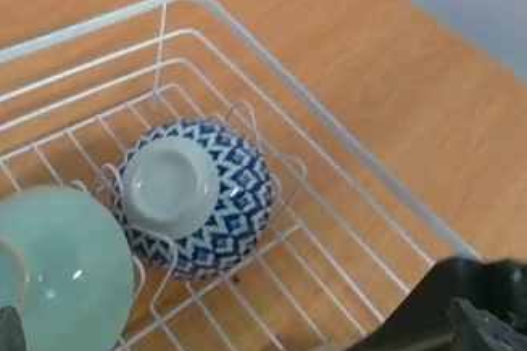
is the pale green bowl at <37, 280> left or right of the blue patterned bowl at <195, 197> in this picture?
=> left
Looking at the frame, which way is the pale green bowl at <37, 280> from the blue patterned bowl at <195, 197>, up or down?
=> down
would the gripper's fingertips end up beyond the pale green bowl at <37, 280> after going 40 centimeters forward? Return a boolean.
=> true
